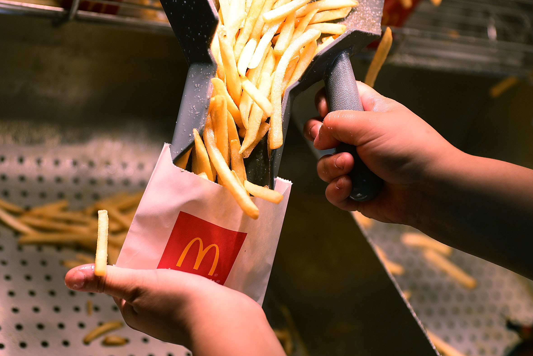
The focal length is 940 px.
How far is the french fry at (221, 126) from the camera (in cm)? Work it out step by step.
Edges: (222, 96), (225, 162)
Physical span: about 5.0 cm
Span in pixels = sqrt((225 - 222)^2 + (162 - 96)^2) = 66 px
Depth = focal length * physical span / span in pixels = 940 * 5.0 / 66 = 71.2 cm
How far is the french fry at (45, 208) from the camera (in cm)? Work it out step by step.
Edges: (26, 213), (67, 202)
Physical span: about 4.5 cm
Span in pixels = sqrt((67 - 26)^2 + (213 - 202)^2) = 42 px
Depth = focal length * physical span / span in pixels = 940 * 4.5 / 42 = 100.7 cm
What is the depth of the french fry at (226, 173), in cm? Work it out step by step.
Edges: (203, 133), (254, 219)
Physical span: about 7.4 cm
Span in pixels = sqrt((254 - 203)^2 + (219 - 133)^2) = 100 px
Depth = focal length * physical span / span in pixels = 940 * 7.4 / 100 = 69.6 cm
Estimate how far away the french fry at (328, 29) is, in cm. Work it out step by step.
Edges: (307, 27), (345, 29)
Physical span: about 3.2 cm
Span in pixels = sqrt((345 - 307)^2 + (29 - 27)^2) = 38 px
Depth = focal length * physical span / span in pixels = 940 * 3.2 / 38 = 79.2 cm
